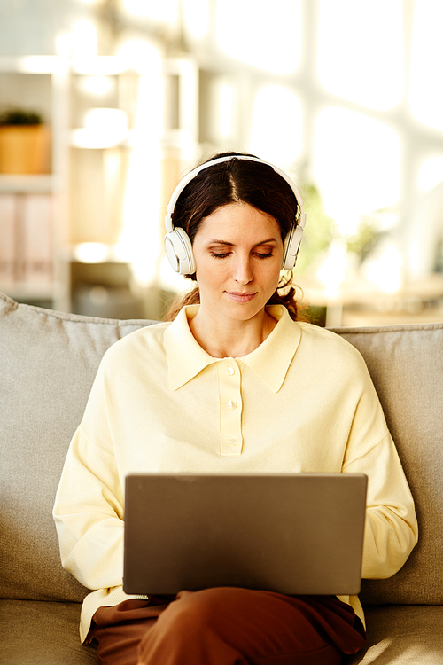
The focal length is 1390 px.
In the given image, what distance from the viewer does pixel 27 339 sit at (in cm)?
273

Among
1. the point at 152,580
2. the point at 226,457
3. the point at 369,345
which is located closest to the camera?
the point at 152,580

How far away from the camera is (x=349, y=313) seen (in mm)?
6363

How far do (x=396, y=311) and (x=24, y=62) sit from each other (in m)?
2.11

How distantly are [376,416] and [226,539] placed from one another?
0.75 metres

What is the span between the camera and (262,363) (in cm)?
242

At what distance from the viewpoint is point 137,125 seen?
6836mm

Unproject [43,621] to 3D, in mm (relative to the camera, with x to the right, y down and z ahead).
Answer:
(-302, 492, 2361)

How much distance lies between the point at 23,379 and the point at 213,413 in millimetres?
494

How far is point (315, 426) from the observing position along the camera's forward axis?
233cm

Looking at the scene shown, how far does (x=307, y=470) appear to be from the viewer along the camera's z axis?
229 centimetres

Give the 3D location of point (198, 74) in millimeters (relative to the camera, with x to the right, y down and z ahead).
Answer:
(-115, -1319, 7090)

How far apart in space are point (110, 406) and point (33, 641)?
43cm

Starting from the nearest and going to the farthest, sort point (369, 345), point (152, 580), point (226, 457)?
1. point (152, 580)
2. point (226, 457)
3. point (369, 345)

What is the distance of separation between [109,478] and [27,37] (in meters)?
4.98

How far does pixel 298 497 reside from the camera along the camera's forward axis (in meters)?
1.73

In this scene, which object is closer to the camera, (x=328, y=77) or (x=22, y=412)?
(x=22, y=412)

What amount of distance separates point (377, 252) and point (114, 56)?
1687mm

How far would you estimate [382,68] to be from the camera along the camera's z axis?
7.20 metres

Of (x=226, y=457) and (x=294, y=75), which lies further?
(x=294, y=75)

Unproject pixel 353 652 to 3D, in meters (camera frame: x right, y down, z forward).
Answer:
(0.20, 0.49, 2.11)

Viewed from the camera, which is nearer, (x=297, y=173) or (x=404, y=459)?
(x=404, y=459)

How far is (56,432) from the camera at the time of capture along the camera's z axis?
262 cm
